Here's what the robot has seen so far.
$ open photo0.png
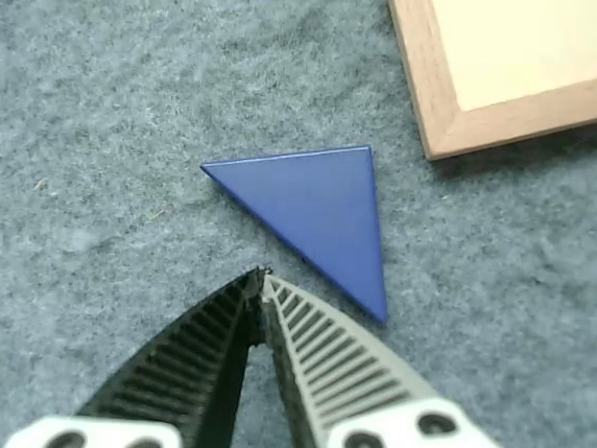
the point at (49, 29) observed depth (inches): 6
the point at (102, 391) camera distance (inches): 3
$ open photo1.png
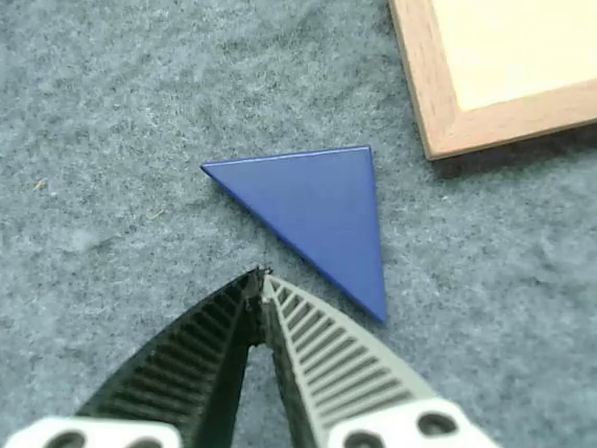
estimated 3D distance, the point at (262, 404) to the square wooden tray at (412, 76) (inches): 4
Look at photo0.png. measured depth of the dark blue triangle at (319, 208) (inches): 5
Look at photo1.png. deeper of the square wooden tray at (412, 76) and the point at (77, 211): point at (77, 211)
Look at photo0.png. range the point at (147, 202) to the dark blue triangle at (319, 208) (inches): 2
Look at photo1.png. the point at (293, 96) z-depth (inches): 5
